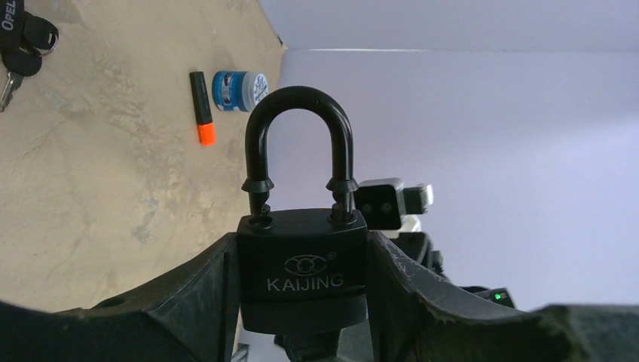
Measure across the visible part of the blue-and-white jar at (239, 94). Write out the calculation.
Physical size: about 6.0 cm
Edges: (239, 110), (241, 71)
Size in the image = sqrt((241 - 239)^2 + (110 - 71)^2) = 39 px
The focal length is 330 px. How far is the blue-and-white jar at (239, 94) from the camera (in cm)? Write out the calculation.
Distance from the camera = focal length * physical size / size in the image = 330 * 6.0 / 39 = 50.8 cm
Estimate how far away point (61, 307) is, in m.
0.296
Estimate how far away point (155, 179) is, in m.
0.400
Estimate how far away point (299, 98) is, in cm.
11.3
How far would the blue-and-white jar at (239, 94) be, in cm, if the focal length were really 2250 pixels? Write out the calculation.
Distance from the camera = focal length * physical size / size in the image = 2250 * 6.0 / 39 = 346.2 cm
